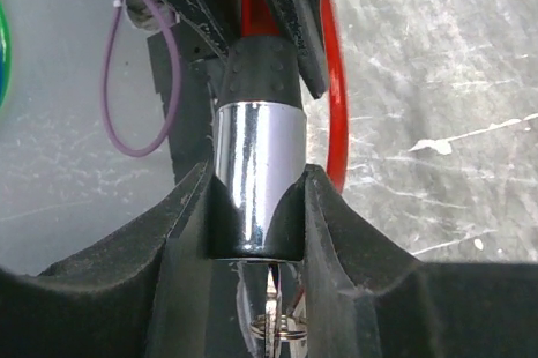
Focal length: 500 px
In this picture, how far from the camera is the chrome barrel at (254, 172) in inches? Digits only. 4.9
